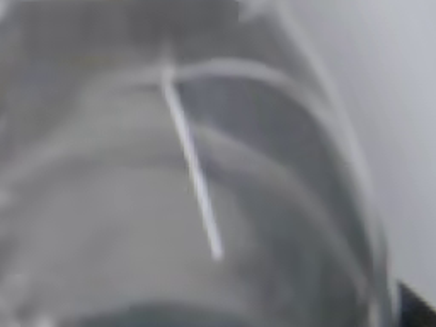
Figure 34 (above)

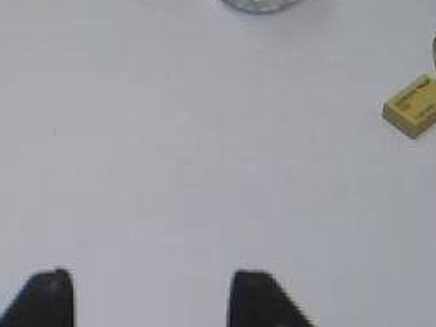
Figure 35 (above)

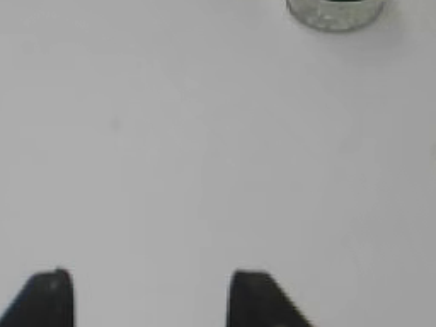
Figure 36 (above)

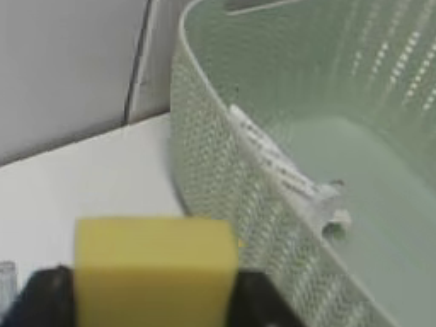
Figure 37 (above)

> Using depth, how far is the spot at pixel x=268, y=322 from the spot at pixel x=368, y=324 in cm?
18.6
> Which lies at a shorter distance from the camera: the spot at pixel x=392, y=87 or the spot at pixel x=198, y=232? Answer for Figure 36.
spot at pixel x=198, y=232
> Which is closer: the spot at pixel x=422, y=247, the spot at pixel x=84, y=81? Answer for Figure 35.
spot at pixel x=422, y=247
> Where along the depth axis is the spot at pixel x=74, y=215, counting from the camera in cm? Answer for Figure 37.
38.3
